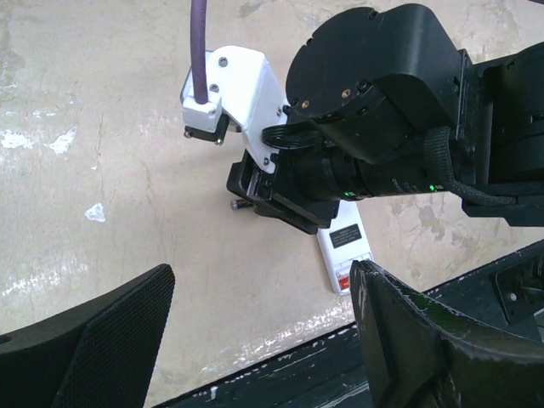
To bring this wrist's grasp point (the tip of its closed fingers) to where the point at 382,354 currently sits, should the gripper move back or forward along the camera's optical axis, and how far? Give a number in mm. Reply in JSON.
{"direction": "back", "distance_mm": 36}

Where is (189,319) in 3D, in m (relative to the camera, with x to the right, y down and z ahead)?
(-0.076, 0.108, 0.344)

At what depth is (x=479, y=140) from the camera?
186 mm

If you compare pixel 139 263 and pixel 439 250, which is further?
pixel 439 250

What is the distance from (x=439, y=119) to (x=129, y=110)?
0.966 feet

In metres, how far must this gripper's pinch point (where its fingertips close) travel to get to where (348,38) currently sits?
0.108

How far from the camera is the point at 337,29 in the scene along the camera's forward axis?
0.170m

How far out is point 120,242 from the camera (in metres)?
0.336

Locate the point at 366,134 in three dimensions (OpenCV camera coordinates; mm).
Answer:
(45, -32, 170)

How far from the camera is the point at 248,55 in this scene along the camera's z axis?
0.226 meters

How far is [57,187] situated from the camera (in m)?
0.327

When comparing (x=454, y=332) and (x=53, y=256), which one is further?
(x=53, y=256)

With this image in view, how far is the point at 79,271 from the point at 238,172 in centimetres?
17.6

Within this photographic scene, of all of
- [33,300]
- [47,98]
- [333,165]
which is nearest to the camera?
[333,165]

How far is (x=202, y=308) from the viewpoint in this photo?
0.349m

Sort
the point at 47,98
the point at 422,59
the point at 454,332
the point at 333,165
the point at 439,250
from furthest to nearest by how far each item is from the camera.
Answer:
1. the point at 439,250
2. the point at 47,98
3. the point at 333,165
4. the point at 422,59
5. the point at 454,332

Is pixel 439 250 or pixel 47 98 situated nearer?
pixel 47 98

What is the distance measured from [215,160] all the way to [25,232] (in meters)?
0.177

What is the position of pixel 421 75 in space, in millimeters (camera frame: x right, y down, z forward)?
(58, -50, 139)

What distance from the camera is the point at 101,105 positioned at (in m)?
0.350

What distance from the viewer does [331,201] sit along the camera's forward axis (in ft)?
0.965

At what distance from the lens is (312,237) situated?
397mm

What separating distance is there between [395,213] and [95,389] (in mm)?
402

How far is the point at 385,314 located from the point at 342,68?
107mm

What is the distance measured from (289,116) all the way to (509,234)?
40.5cm

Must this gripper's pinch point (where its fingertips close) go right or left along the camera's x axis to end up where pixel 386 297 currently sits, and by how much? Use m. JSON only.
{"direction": "right", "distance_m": 0.037}

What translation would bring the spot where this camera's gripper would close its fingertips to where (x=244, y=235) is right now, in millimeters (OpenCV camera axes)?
(-26, 6, 225)
